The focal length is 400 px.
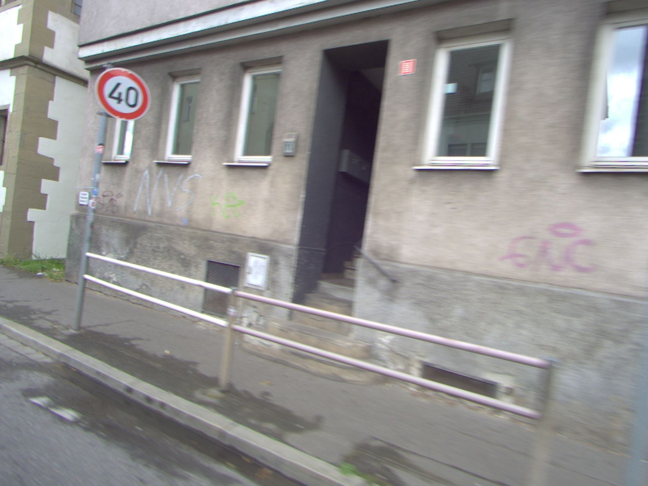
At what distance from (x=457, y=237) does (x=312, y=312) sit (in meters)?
2.10

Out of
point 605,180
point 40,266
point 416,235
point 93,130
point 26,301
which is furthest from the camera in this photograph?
point 40,266

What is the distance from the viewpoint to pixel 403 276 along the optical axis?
14.1 ft

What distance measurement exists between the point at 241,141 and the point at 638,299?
203 inches

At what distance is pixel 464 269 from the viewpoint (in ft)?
13.0

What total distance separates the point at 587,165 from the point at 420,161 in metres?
1.59

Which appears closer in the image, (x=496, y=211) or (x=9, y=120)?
(x=496, y=211)

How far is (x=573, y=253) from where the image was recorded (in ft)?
11.3

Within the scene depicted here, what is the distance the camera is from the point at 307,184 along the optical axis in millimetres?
5209

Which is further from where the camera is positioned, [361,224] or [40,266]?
[40,266]

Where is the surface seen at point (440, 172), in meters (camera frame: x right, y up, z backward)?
(1.22, 0.71, -4.16)

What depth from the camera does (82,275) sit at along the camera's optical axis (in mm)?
7814

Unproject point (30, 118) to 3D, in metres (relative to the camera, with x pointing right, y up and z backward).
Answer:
(-6.88, 2.80, -9.80)

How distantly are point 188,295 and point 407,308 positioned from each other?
351 centimetres

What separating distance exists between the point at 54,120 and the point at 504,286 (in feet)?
36.2

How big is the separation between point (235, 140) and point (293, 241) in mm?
1925

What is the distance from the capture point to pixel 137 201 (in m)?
7.09

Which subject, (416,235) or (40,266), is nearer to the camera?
(416,235)

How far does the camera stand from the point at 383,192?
450cm

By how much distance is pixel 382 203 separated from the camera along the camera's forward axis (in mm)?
4495

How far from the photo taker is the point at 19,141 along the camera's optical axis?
9692 millimetres

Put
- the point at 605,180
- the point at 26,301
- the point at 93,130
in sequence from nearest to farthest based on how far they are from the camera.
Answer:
the point at 605,180 < the point at 26,301 < the point at 93,130

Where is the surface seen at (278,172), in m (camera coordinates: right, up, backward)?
(-0.60, 0.90, -5.39)
